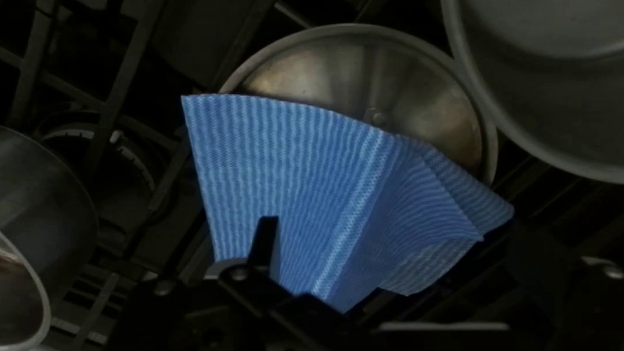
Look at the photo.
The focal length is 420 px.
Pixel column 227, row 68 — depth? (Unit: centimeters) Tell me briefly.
The depth of pixel column 227, row 68 is 25.2 cm.
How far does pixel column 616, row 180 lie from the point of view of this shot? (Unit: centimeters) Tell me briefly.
Looking through the camera, pixel column 616, row 180 is about 16.4 cm away.
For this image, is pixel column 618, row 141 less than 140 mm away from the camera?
No
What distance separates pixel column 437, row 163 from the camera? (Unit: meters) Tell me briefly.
The camera sees pixel column 437, row 163 at a depth of 0.239 m.
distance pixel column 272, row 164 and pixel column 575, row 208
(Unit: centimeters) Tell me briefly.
distance from pixel column 272, row 164 to pixel column 575, row 208 is roughly 23.0 cm
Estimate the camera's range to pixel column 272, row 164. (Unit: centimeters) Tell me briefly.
The depth of pixel column 272, row 164 is 26.6 cm.
